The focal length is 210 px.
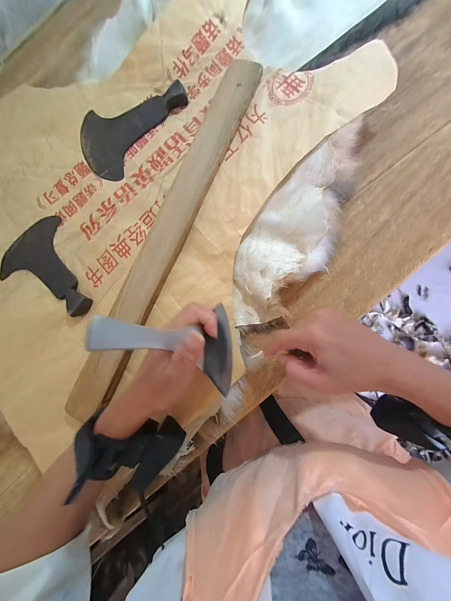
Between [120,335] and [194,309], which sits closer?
[120,335]

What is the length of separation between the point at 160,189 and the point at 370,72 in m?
0.28

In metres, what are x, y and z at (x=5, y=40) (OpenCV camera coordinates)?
(-0.366, -0.434, 0.352)

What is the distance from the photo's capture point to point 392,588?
4.65 inches

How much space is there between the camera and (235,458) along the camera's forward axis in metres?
0.34

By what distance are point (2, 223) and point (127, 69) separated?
0.30 meters

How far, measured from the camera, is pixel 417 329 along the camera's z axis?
3.456 feet

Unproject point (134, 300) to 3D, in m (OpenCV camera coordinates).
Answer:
(-0.114, 0.000, 0.265)

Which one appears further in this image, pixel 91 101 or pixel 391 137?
pixel 91 101

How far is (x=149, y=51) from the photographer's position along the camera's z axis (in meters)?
0.30

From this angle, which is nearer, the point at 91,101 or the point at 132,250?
the point at 132,250

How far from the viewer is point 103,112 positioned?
0.32 metres

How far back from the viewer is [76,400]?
0.26 metres

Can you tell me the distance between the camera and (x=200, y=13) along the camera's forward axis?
0.29m

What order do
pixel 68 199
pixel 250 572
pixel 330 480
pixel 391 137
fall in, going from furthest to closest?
1. pixel 68 199
2. pixel 391 137
3. pixel 330 480
4. pixel 250 572

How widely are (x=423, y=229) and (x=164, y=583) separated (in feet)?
1.44

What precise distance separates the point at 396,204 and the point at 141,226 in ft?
1.08

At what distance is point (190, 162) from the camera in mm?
270

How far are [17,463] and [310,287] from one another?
1.524 feet

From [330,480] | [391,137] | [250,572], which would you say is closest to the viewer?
[250,572]

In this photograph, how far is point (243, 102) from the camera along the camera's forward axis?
0.27m

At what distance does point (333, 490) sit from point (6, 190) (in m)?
0.56

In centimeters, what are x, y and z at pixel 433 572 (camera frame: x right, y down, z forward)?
(11.2, 14.6, 11.4)
